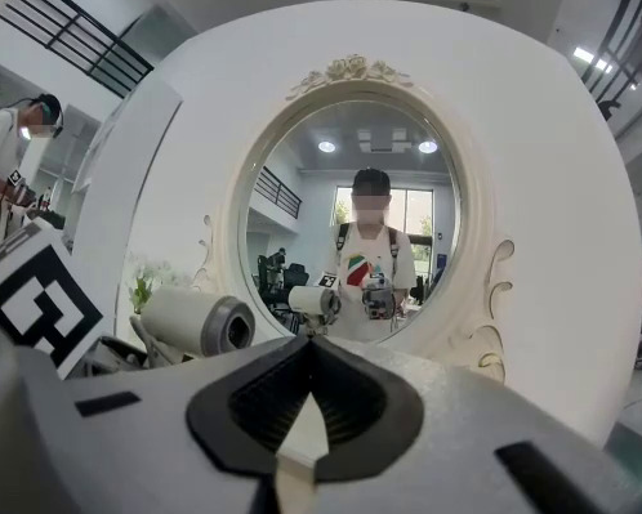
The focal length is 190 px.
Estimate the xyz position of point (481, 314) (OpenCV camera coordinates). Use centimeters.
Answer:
(24.2, 9.1, 24.4)

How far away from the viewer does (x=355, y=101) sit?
1.291ft

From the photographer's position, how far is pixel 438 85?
294 millimetres

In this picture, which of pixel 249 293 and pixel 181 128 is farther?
pixel 181 128

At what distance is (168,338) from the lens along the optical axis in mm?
155

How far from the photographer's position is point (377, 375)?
68 mm

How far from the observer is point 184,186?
0.53 m

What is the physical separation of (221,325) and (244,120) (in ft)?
1.80

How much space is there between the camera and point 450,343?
0.833 feet

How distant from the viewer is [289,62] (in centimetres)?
44.3

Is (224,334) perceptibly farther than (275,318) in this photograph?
No

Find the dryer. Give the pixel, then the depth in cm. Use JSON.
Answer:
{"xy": [200, 326], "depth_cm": 14.7}

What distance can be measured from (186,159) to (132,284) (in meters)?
0.47

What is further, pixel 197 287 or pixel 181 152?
pixel 181 152

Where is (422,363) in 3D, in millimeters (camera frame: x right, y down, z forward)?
(44, 47, 75)

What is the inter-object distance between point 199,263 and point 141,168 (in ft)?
2.61

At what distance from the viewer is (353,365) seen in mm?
76

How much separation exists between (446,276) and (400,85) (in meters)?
0.40
